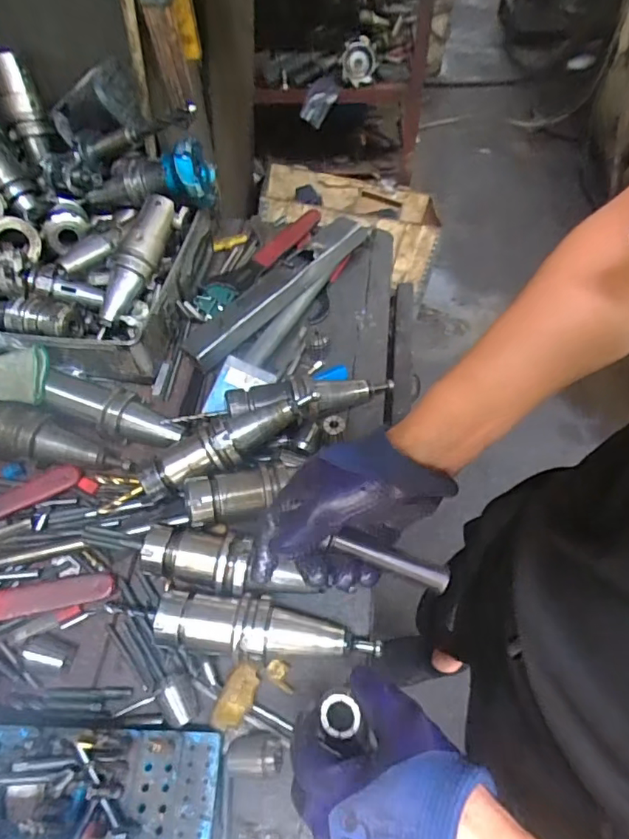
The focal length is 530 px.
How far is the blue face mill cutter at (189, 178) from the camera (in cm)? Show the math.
Edge pixels: (190, 139), (191, 204)
Real span parallel to the image plane ≈ 8.8 cm
Apparent span = √((191 − 190)² + (204 − 139)²) = 65 px
Depth = focal length × real span / apparent span = 530 × 8.8 / 65 = 71.8 cm
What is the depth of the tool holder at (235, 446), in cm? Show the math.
Edge pixels: (139, 479), (312, 403)
Real span parallel to the image plane ≈ 19.9 cm
Apparent span = √((312 − 139)² + (479 − 403)²) = 189 px
Depth = focal length × real span / apparent span = 530 × 19.9 / 189 = 55.8 cm
